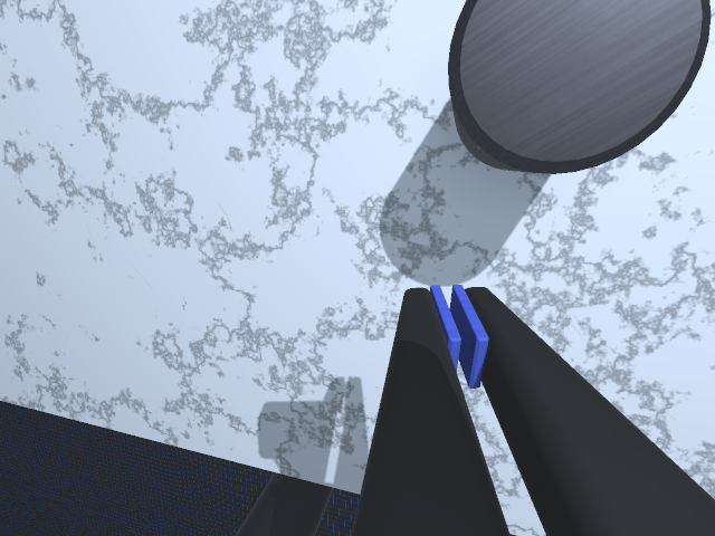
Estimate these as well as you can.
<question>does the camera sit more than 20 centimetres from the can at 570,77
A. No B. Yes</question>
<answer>A. No</answer>
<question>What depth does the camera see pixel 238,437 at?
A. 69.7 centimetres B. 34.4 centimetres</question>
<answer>B. 34.4 centimetres</answer>
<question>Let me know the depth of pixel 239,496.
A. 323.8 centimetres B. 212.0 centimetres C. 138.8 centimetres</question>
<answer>C. 138.8 centimetres</answer>
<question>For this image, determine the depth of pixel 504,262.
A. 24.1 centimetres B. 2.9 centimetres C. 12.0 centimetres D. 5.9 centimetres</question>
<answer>A. 24.1 centimetres</answer>
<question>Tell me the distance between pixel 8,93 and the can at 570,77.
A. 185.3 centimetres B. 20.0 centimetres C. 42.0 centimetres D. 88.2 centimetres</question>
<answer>C. 42.0 centimetres</answer>
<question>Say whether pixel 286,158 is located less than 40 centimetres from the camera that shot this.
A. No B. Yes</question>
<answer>B. Yes</answer>
